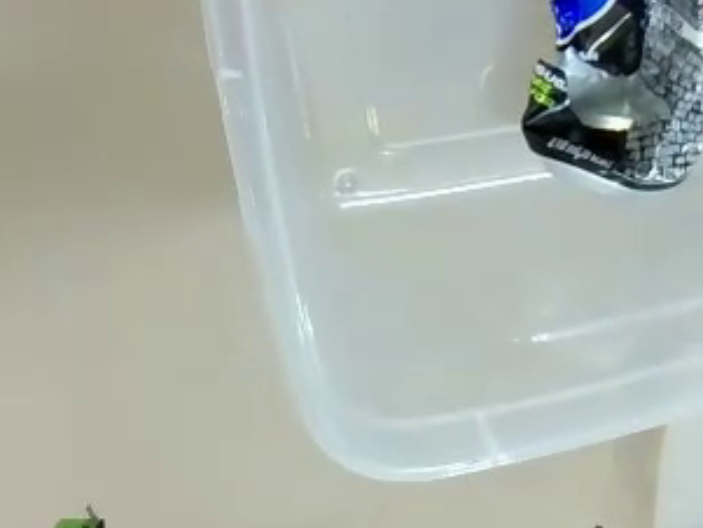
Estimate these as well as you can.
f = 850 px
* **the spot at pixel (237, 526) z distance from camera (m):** 0.464
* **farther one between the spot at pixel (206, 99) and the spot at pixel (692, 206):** spot at pixel (692, 206)
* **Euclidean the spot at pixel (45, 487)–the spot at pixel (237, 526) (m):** 0.112
